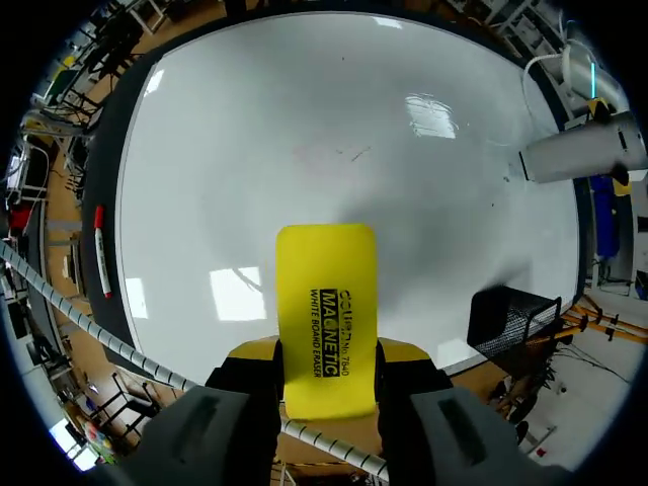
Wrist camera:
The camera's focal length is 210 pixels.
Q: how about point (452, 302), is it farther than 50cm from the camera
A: no
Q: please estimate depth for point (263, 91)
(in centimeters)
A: The depth is 19.7cm.
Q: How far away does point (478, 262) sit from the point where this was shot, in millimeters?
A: Close to 211mm.
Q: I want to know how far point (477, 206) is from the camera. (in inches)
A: It's about 8.2in away.
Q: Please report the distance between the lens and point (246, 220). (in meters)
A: 0.202m, roughly.
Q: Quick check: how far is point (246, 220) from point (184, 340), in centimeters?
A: 17.3cm
